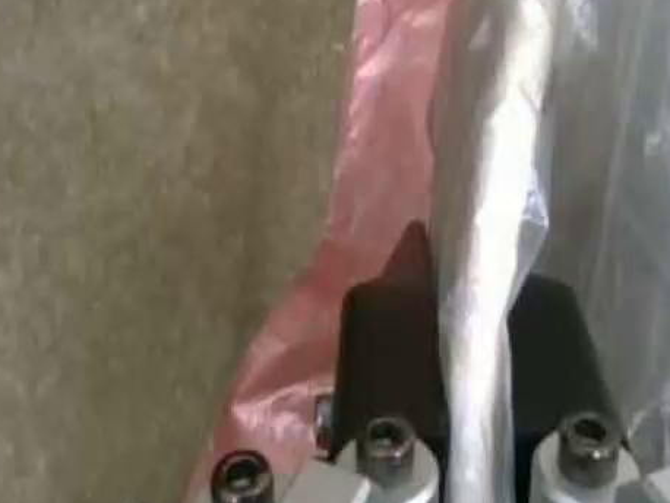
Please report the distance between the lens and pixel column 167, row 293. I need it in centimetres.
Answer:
36 cm, roughly.
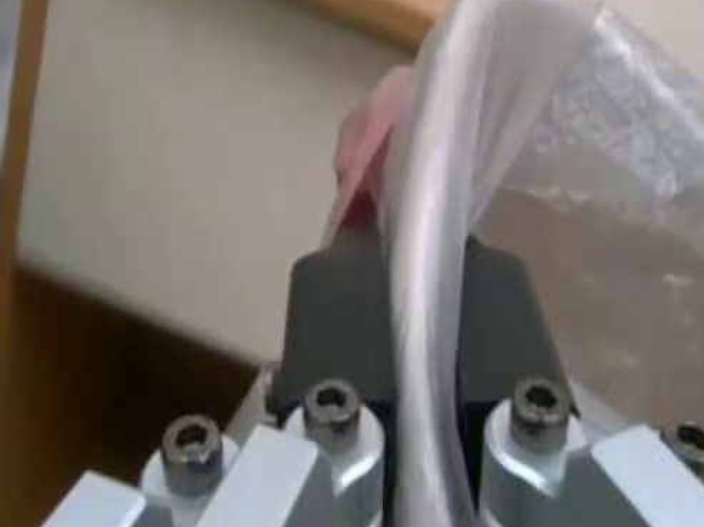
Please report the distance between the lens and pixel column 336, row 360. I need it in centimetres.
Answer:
10 cm, roughly.
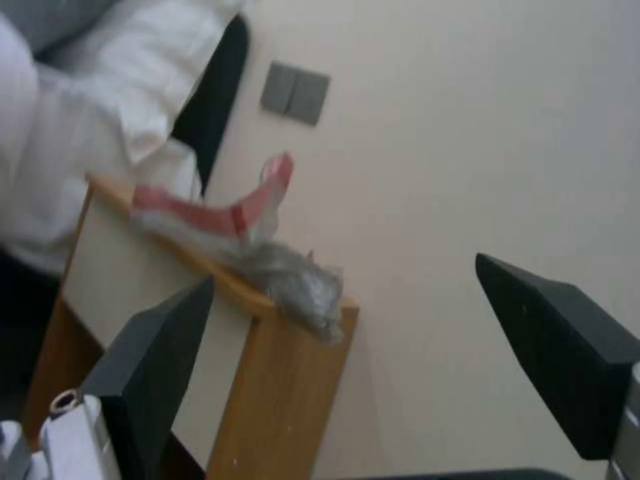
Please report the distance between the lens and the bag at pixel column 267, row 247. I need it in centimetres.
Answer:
38 cm, roughly.
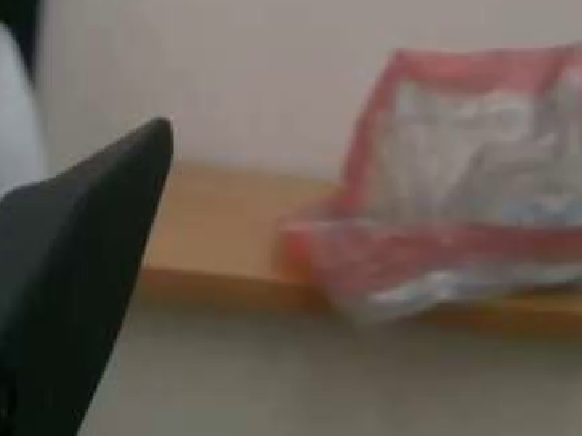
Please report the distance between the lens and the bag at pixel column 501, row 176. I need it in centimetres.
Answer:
40 cm, roughly.
